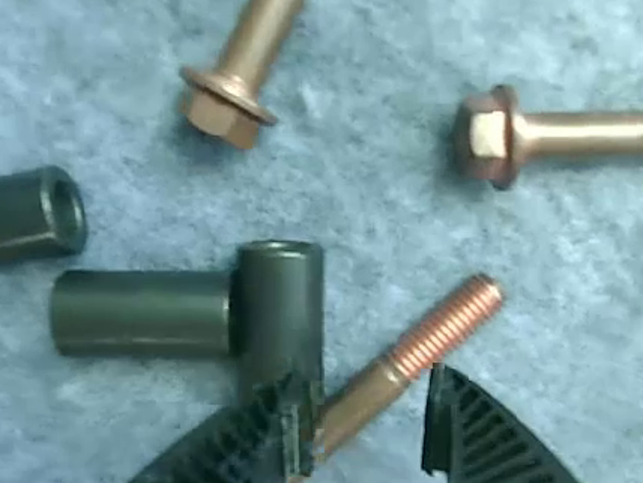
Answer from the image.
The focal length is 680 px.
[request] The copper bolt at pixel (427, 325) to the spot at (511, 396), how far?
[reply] 2.7cm
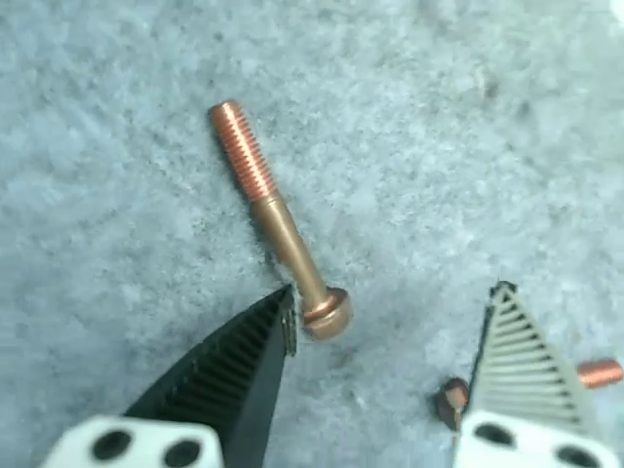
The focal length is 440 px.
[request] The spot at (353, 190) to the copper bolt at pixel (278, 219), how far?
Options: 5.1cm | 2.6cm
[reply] 2.6cm
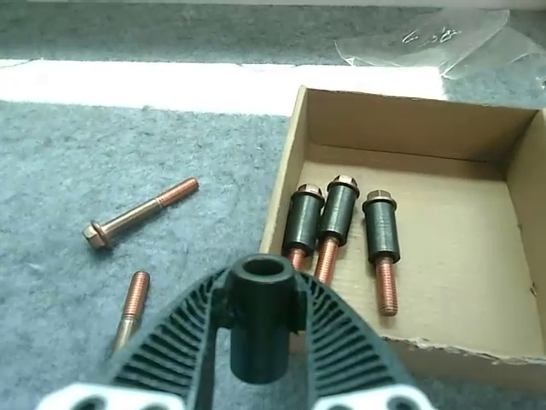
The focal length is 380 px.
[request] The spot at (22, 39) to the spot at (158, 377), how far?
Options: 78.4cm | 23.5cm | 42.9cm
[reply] 42.9cm
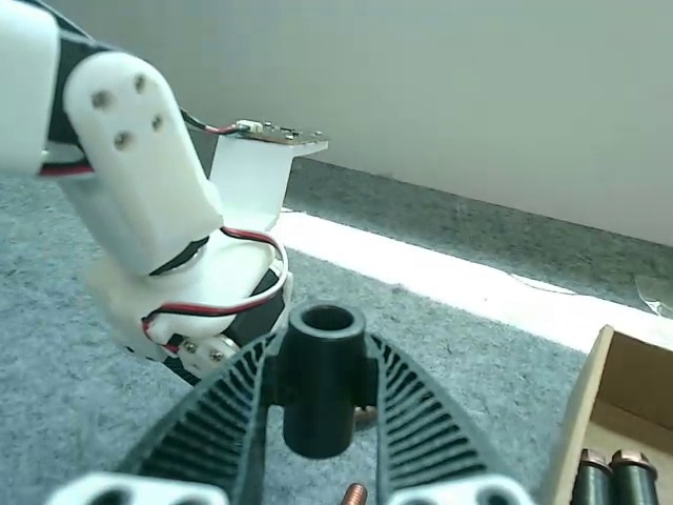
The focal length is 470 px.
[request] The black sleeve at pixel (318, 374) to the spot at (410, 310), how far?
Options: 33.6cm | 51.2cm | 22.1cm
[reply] 22.1cm
